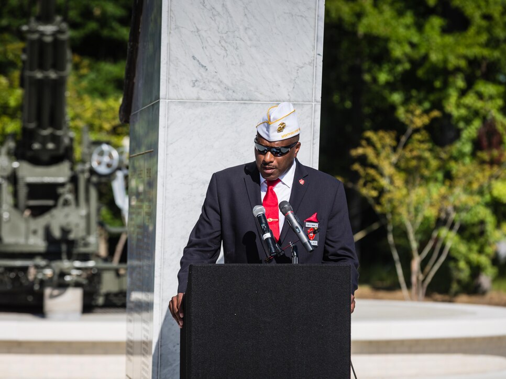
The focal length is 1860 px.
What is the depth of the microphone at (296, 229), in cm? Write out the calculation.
Opposite edges: (281, 201), (313, 250)
Physical size across the line of sight ≈ 24.2 cm
Size in pixels = √((313 - 281)² + (250 - 201)²) = 59 px
Distance = focal length × physical size / size in pixels = 1860 × 24.2 / 59 = 762.9 cm
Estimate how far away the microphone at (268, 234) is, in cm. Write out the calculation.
Opposite edges: (256, 205), (275, 256)
Physical size across the line of sight ≈ 22.9 cm
Size in pixels = √((275 - 256)² + (256 - 205)²) = 54 px
Distance = focal length × physical size / size in pixels = 1860 × 22.9 / 54 = 788.8 cm
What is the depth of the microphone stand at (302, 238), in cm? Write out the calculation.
Opposite edges: (261, 231), (319, 231)
Physical size across the line of sight ≈ 25.3 cm
Size in pixels = 319 - 261 = 58 px
Distance = focal length × physical size / size in pixels = 1860 × 25.3 / 58 = 811.3 cm
